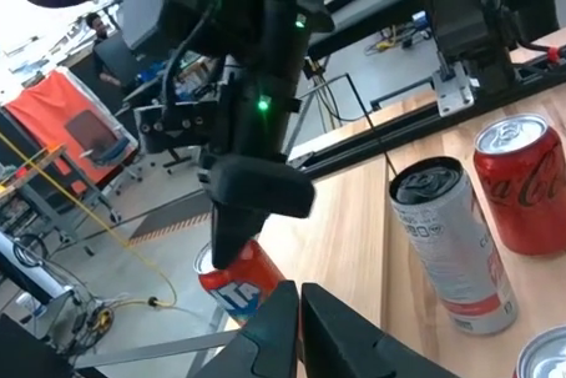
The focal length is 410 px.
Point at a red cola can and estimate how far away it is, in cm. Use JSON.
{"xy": [520, 155], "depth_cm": 31.9}
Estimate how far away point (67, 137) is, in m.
4.975
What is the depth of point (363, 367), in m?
0.062
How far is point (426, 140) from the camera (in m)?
0.638
